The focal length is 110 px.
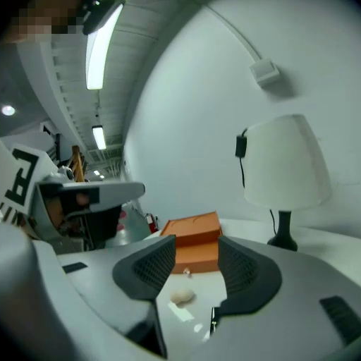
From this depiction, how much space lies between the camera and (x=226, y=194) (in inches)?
19.75

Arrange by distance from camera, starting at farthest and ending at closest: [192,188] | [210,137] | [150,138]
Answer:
[150,138] > [192,188] > [210,137]

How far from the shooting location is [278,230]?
219mm

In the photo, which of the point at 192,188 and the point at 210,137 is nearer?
the point at 210,137

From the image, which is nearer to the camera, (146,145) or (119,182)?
(119,182)

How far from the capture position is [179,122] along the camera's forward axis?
25.59 inches

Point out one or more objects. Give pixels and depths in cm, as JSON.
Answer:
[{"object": "white lamp", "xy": [284, 166], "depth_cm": 13.3}, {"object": "orange box", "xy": [192, 232], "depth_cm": 37.5}]

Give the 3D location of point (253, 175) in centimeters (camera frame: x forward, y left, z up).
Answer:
(20.4, -15.9, 1.3)

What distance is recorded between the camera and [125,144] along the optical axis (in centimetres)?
252.8

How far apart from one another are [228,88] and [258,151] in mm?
367

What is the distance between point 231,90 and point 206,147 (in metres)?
0.29

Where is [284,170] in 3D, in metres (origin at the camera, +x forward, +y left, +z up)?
(0.134, -0.179, 0.018)

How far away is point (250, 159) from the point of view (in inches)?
8.23

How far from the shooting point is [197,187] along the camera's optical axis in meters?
0.68

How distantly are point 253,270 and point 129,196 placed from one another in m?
0.15

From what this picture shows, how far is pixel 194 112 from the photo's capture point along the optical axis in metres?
0.53

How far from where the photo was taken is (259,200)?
18.5 centimetres

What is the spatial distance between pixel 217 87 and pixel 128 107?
6.678 feet
